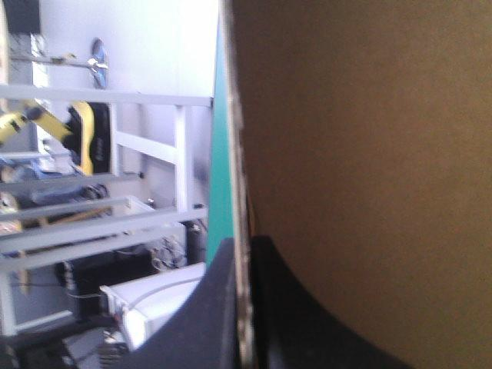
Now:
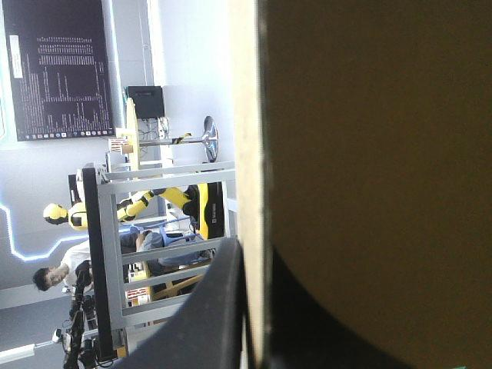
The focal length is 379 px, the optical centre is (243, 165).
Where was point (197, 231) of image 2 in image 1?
[79, 167]
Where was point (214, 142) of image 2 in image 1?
[103, 71]
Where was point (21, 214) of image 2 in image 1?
out of view
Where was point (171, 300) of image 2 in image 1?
[49, 229]
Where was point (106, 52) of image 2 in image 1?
out of view
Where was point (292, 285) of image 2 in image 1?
on the gripper
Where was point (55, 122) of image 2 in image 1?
out of view
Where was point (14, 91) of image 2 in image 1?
out of view
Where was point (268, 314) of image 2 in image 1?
on the gripper
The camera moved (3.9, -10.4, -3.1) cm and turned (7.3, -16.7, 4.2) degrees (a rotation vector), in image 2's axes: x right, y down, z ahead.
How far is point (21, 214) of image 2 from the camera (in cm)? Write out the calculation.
Match in image 1: out of view, so can't triangulate
Depth ~ 508.5 cm
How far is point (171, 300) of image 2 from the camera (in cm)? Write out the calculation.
Match in image 1: (49, 229)
Lens distortion: small
Without the rotation = (49, 229) rotated by (-7.3, 16.7, -4.2) degrees = (176, 281)
Shift in y = 281 - 300 = -19 px
Pixels from centre = 281 - 165 = 116 px
Depth = (focal length * move down - pixels from centre * move ahead) / shift = (379 * (-10.4) - 116 * (-3.1)) / (-19) = (-3941.6 - (-359.6)) / (-19) = -3582 / (-19) = 188.5 cm
